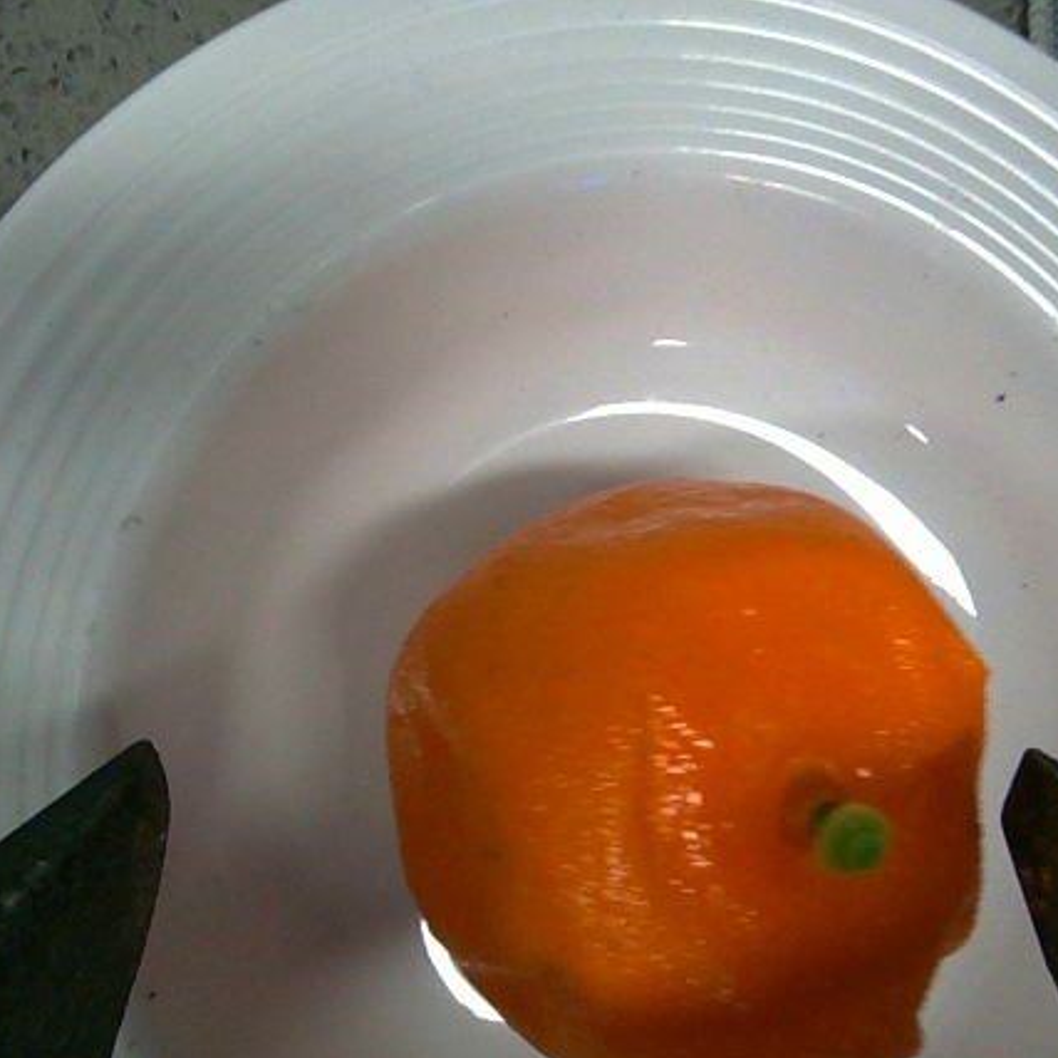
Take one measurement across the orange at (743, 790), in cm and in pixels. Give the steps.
True span: about 5.8 cm
Endpoints: (392, 790), (977, 790)
Span in the image = 977 - 392 = 585 px
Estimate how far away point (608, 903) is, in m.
0.087
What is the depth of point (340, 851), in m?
0.140
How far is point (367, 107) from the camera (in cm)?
12.8
